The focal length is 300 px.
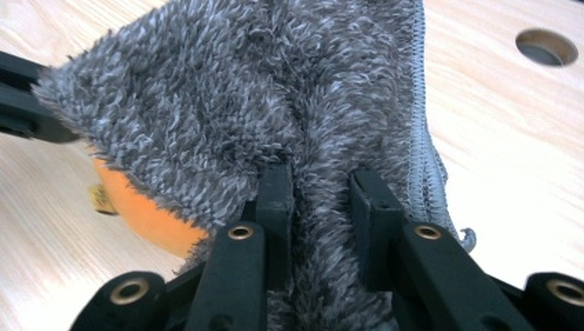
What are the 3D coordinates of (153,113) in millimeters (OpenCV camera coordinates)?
(-42, -16, 91)

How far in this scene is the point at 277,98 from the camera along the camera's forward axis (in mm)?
96

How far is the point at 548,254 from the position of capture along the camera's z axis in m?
0.180

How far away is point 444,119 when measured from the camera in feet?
0.758

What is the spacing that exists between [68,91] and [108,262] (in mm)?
140

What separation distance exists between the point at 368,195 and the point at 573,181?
8.45 inches

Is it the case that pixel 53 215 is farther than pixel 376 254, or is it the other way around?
pixel 53 215

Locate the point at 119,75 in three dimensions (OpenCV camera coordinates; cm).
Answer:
(-5.1, -2.6, 8.8)

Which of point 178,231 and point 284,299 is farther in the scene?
point 178,231

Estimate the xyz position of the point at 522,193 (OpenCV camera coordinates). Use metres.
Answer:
(0.155, 0.019, 0.200)

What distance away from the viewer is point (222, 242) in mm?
65

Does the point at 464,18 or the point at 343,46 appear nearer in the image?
the point at 343,46

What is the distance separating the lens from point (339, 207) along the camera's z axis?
8.5 cm

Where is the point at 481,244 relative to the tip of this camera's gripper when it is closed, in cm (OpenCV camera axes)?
(10.9, 4.3, 7.2)

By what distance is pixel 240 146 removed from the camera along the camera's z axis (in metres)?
0.092

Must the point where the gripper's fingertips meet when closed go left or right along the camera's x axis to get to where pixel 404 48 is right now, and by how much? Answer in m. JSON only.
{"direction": "right", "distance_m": 0.030}

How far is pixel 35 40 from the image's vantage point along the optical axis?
0.293m

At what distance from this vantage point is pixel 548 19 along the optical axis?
0.934ft

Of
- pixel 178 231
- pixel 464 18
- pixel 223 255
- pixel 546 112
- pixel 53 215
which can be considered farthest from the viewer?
pixel 464 18

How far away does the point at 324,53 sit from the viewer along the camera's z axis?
0.096 m

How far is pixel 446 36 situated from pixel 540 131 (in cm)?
11.7

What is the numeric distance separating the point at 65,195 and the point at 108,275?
0.234 ft

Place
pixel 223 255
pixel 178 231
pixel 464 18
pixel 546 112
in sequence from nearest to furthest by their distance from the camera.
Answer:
pixel 223 255
pixel 178 231
pixel 546 112
pixel 464 18

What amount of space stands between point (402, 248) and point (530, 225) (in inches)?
7.02

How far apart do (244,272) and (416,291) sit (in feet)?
0.118

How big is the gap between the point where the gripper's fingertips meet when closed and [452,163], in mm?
146

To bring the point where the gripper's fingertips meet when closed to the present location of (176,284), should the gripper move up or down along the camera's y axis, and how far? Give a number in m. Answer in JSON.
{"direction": "down", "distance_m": 0.019}
